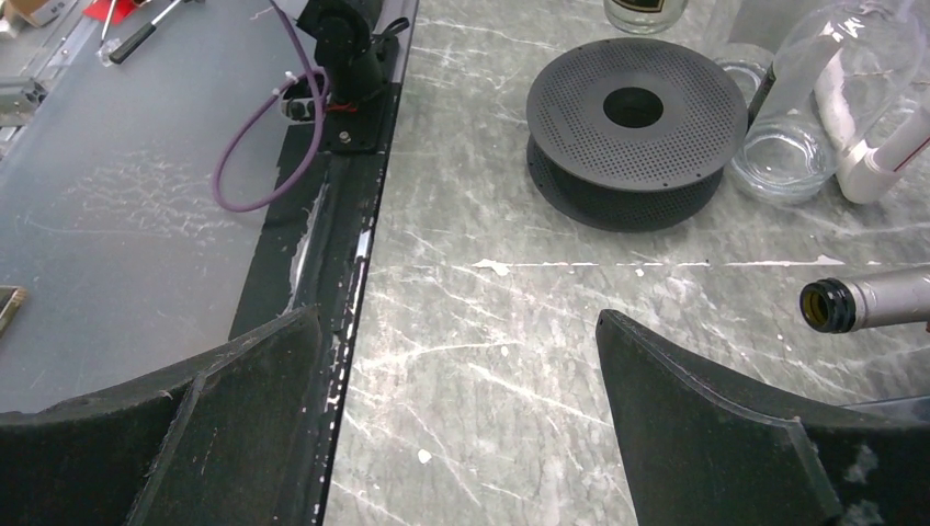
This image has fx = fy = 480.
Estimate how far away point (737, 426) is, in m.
0.070
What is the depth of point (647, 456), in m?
0.106
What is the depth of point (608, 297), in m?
0.423
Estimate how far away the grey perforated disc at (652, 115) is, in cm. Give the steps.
Real size ≈ 19.6 cm
Endpoints: (526, 115), (746, 115)
Size in pixels = 746 - 526 = 220 px
Depth = focal length × real size / size in pixels = 480 × 19.6 / 220 = 42.8 cm
